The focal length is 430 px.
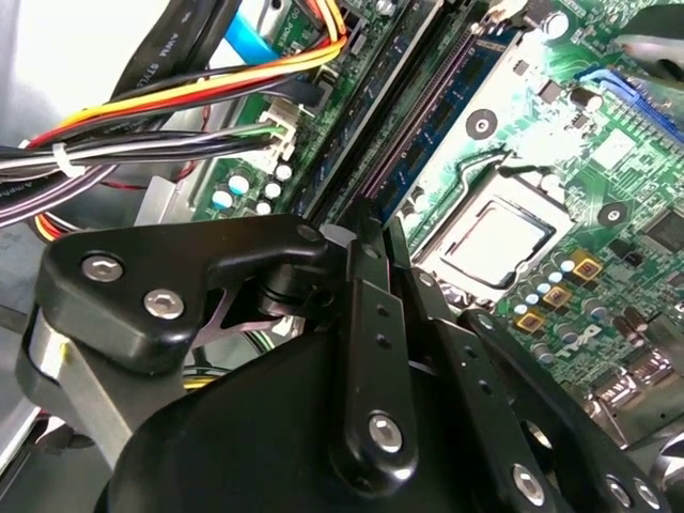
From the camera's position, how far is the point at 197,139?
117 mm

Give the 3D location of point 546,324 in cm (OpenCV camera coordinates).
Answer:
(10.5, 3.6, 21.5)

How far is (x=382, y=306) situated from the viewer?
97mm

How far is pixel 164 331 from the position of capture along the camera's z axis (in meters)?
0.069

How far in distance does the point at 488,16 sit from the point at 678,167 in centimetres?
10.6

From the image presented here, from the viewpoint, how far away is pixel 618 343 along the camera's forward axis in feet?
0.732

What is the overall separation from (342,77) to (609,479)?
0.135 meters

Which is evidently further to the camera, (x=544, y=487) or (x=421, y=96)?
(x=421, y=96)

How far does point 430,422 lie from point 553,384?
0.142 feet

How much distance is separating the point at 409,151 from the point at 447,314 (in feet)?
0.223

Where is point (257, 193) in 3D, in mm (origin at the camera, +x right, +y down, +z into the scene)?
(-33, -23, 168)

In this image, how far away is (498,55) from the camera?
0.131 metres

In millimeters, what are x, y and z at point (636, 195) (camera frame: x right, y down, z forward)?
(124, -24, 176)

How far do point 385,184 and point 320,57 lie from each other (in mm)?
60

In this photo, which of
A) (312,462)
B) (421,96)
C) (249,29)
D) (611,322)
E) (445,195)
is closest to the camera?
(312,462)

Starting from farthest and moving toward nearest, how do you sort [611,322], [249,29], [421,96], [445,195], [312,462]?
[611,322], [445,195], [421,96], [249,29], [312,462]

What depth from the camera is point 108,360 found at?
70 mm

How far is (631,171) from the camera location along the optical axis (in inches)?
6.69

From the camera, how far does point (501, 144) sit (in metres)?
0.163

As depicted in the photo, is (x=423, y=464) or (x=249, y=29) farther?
(x=249, y=29)

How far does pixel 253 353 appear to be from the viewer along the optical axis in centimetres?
23.7

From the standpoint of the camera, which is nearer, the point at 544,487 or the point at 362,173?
the point at 544,487
